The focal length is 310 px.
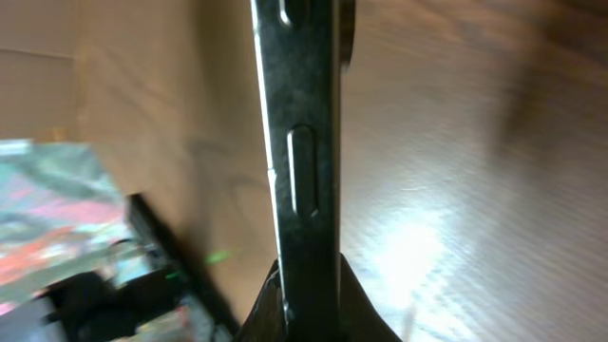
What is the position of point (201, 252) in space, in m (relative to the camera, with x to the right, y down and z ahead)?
(-0.144, 0.120, 0.446)

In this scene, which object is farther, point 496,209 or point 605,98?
point 496,209

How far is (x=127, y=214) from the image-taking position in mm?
580

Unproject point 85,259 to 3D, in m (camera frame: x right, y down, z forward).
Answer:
(-0.722, 0.303, 1.024)

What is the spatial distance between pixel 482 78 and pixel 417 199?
9.0 cm

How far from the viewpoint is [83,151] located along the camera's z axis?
0.839m

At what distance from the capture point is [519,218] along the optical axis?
184 millimetres

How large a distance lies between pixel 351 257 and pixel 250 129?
0.172m

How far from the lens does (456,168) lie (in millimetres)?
204

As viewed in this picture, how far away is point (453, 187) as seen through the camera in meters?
0.207

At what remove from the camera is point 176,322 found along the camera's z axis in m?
0.417

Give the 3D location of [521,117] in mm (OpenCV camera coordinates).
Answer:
(127, -30, 177)

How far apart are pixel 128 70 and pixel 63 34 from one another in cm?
28.9

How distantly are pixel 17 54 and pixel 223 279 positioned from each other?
670 millimetres

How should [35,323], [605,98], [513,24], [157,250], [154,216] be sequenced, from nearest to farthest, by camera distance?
[605,98] → [513,24] → [35,323] → [157,250] → [154,216]

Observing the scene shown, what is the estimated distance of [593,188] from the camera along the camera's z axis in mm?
160

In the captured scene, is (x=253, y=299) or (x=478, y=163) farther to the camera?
(x=253, y=299)

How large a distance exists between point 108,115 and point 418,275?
66.0 cm

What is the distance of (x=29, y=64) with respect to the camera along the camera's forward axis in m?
0.664

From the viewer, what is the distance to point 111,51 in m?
0.583

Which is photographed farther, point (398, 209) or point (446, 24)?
point (398, 209)

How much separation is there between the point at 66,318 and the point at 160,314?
0.342ft

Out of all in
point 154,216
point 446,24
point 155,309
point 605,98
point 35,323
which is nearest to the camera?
point 605,98
